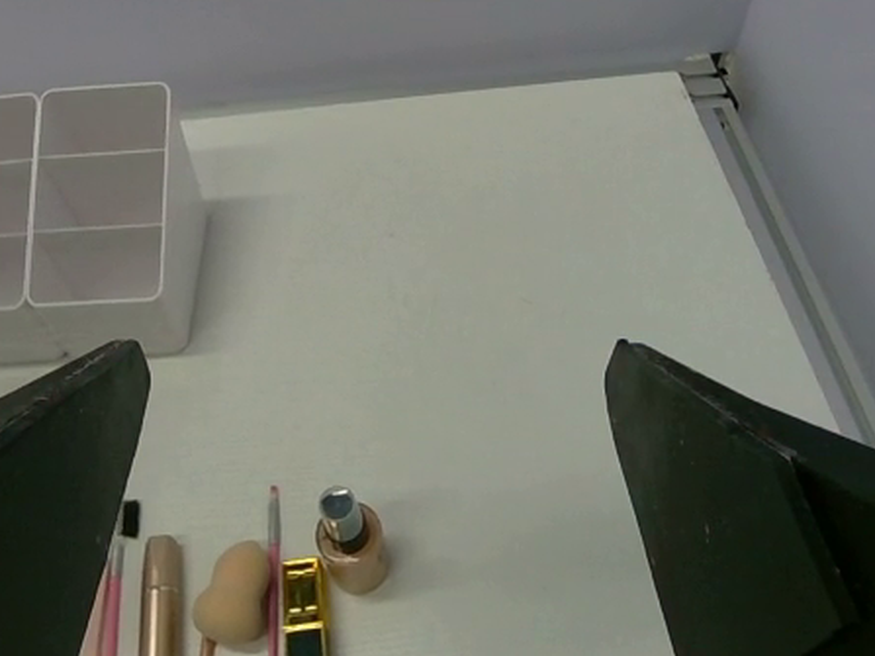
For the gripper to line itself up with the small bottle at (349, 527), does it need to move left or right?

Left.

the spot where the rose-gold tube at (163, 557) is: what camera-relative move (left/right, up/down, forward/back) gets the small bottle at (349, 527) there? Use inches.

Left by 4 in; down by 2 in; forward by 3 in.

